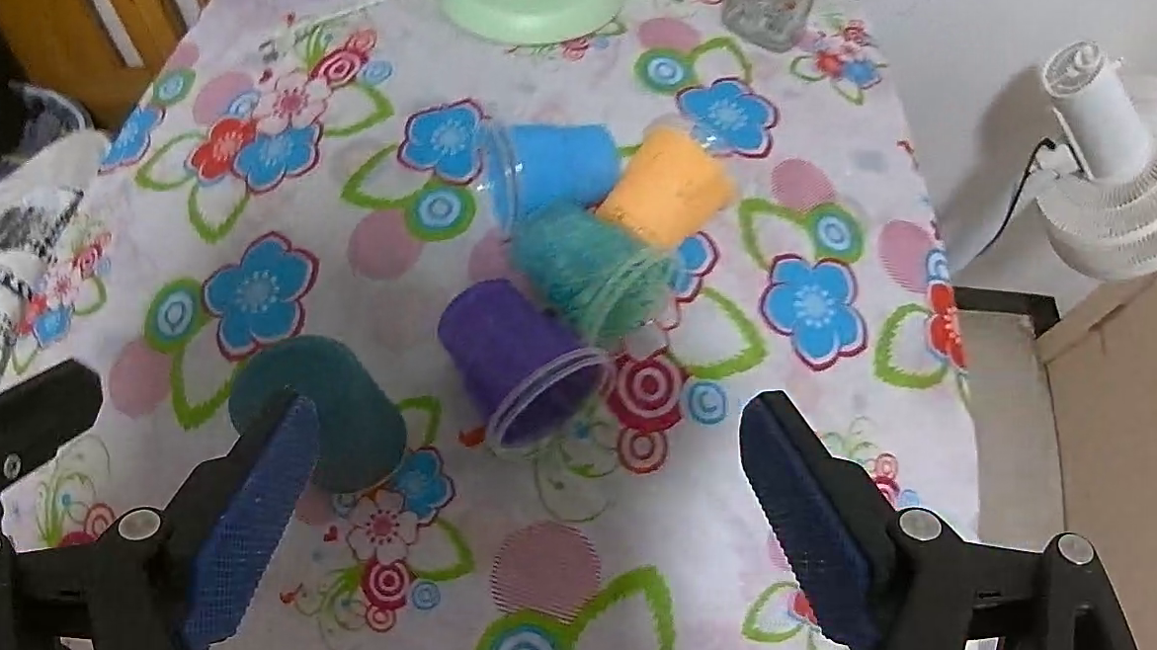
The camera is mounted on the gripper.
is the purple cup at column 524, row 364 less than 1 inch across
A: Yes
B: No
B
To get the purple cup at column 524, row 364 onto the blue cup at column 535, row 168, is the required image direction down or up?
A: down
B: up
B
